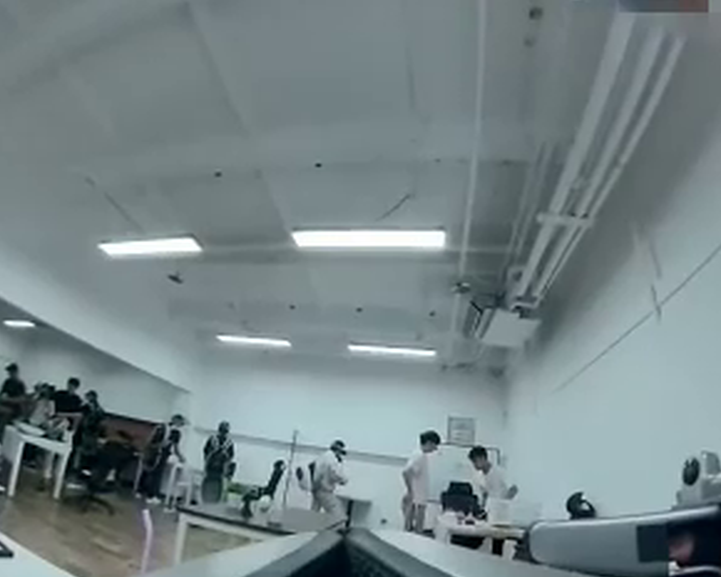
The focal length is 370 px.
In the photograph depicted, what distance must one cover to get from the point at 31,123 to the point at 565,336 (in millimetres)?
5812

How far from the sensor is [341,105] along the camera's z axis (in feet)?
9.633

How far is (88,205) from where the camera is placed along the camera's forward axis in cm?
407.9

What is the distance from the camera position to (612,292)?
256.3 cm

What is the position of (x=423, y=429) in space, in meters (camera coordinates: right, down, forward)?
(0.976, 2.088, 5.331)

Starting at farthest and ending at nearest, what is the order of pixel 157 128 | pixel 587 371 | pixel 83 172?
pixel 83 172 > pixel 157 128 > pixel 587 371

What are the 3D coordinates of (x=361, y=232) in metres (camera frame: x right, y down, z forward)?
(0.011, -0.431, 2.892)

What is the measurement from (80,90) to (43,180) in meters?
1.667

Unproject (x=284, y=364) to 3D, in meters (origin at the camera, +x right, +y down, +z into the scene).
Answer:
(-1.173, 1.164, 5.623)

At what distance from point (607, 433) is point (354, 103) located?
3.123 meters

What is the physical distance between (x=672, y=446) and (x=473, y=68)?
105.66 inches

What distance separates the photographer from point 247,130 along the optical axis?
320.4 centimetres

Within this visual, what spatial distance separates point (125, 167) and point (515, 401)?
5694 millimetres

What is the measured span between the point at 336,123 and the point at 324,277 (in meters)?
2.165

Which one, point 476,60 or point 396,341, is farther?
point 396,341

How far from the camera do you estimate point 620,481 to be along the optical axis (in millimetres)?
1990

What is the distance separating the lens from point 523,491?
154.00 inches

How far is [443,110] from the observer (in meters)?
2.861

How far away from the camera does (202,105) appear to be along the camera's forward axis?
2.978 metres

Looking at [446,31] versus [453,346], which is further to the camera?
[453,346]

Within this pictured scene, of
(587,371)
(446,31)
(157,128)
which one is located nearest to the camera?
(446,31)

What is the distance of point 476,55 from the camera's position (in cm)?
244.6

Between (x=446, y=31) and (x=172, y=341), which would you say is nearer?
(x=446, y=31)
